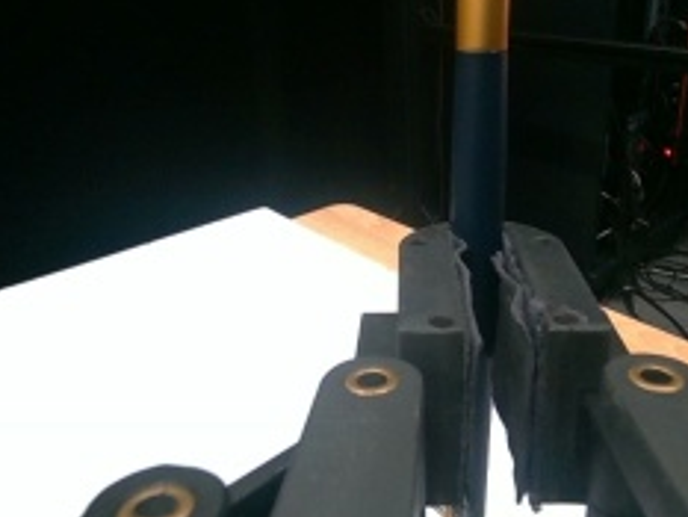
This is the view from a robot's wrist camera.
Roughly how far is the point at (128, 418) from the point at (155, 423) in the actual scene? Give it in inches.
0.8 inches

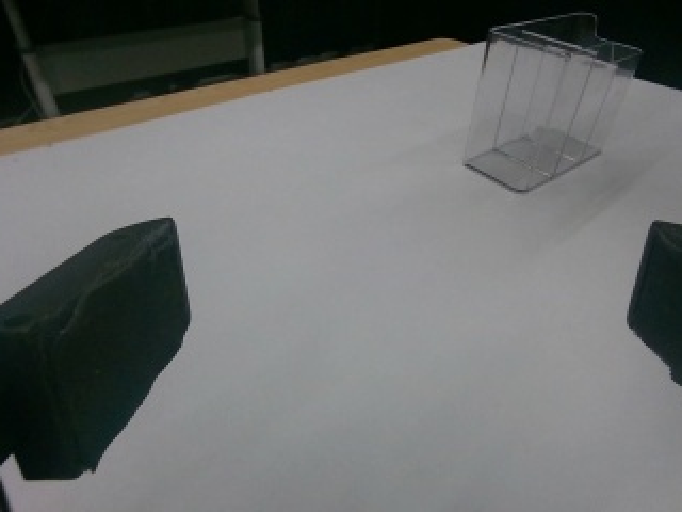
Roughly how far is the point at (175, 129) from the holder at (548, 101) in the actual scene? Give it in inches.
11.7 inches

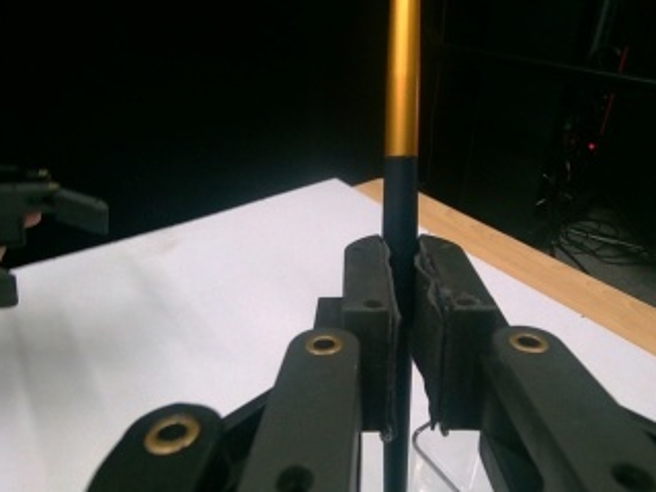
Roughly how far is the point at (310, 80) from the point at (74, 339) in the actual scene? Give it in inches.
37.0 inches

